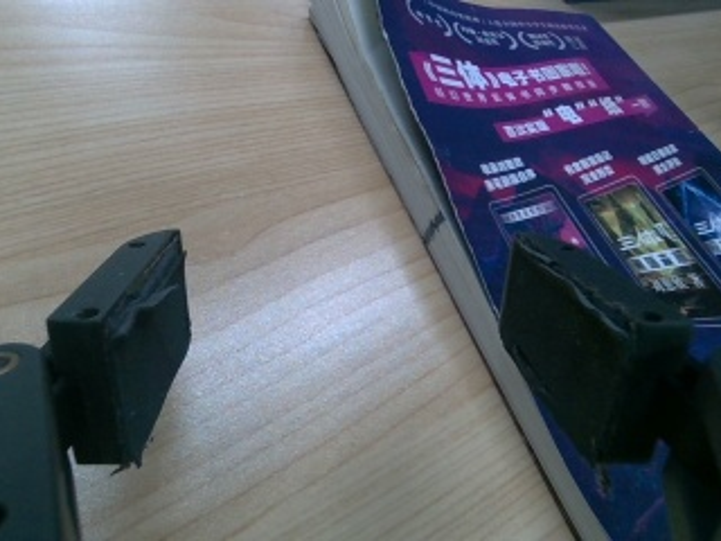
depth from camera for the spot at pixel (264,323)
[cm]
13.4cm
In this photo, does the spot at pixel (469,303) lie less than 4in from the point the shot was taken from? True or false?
false
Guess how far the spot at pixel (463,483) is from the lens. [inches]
5.1in
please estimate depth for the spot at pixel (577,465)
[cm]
13.4cm
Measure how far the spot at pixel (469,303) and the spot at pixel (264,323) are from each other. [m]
0.063m
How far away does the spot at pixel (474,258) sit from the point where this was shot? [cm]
15.4cm
